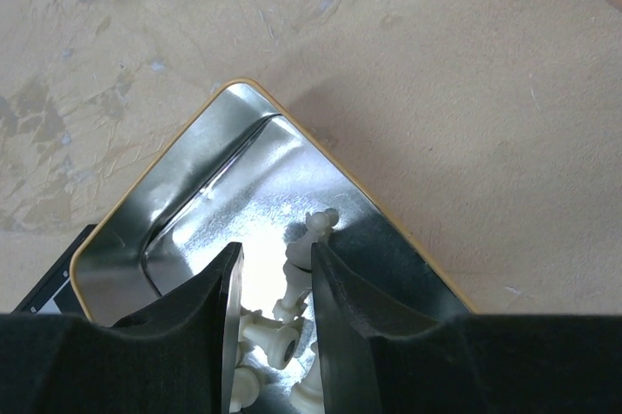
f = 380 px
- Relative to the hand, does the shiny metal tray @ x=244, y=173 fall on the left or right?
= left
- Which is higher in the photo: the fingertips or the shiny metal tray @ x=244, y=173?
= the shiny metal tray @ x=244, y=173
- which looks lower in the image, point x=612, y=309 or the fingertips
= point x=612, y=309
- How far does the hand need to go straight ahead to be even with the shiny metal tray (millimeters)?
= 49
